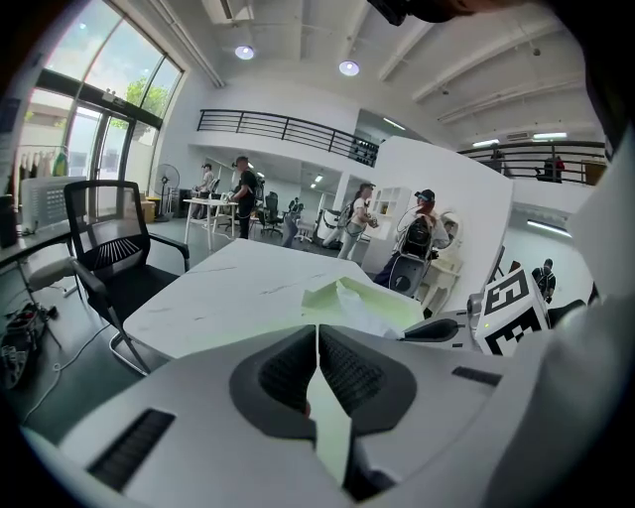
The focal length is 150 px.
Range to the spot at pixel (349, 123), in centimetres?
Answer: 438.7 cm
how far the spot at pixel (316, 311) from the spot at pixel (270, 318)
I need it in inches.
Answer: 5.0 in
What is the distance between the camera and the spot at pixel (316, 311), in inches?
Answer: 15.3 in
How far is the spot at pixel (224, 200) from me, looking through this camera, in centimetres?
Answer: 257.8 cm
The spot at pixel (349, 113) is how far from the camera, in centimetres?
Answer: 424.7 cm
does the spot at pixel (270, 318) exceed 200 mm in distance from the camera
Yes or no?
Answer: Yes
